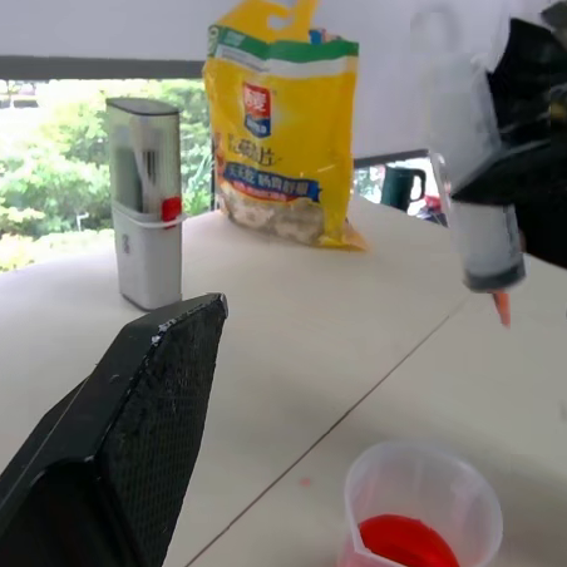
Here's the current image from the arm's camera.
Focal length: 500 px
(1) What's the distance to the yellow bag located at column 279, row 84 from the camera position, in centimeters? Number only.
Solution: 55.0
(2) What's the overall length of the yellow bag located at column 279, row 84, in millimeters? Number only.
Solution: 271
